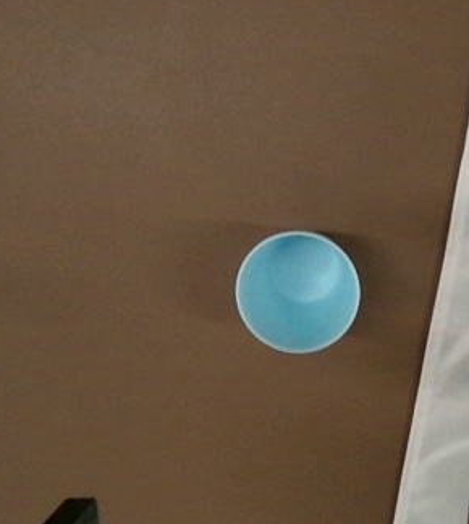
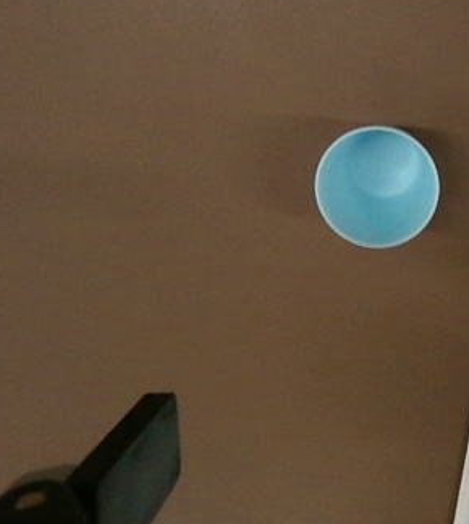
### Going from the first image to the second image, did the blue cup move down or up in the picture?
Up.

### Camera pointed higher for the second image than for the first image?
No.

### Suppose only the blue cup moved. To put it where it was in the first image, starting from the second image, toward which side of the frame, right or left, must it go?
Left.

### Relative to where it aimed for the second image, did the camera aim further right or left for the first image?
Right.

